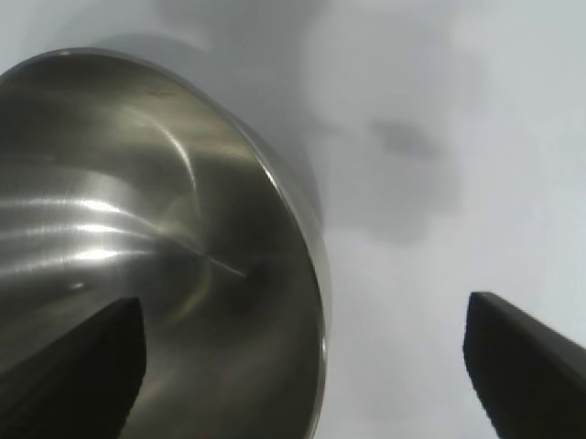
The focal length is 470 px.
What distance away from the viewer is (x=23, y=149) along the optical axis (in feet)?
0.754

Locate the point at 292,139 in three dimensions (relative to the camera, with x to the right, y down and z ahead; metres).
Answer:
(-0.002, -0.036, 0.241)

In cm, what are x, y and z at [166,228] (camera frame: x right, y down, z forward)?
(-7.5, 1.1, 27.0)

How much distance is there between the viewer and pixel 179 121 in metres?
0.246

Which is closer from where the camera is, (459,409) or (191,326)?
(459,409)

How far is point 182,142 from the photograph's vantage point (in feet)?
0.844

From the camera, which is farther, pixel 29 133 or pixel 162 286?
pixel 162 286

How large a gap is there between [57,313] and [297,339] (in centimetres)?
13.3

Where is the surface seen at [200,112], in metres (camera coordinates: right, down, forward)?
(-0.048, -0.049, 0.237)

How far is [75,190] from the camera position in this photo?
25.9 centimetres

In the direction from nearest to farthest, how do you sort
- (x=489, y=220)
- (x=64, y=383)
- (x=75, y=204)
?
(x=64, y=383) → (x=489, y=220) → (x=75, y=204)

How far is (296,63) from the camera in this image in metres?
0.237

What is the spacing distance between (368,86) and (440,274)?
9.6cm

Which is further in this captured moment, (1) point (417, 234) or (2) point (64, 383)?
(1) point (417, 234)

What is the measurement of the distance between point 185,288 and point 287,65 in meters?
0.136

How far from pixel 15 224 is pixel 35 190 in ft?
0.066

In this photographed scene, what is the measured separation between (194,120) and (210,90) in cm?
2.3

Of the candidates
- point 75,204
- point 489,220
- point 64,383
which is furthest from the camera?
point 75,204

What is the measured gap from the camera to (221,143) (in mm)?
250

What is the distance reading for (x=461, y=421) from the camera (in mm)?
224

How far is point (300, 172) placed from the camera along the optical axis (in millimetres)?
241

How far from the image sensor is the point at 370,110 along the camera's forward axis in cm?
22.6

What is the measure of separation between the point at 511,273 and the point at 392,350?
0.067m
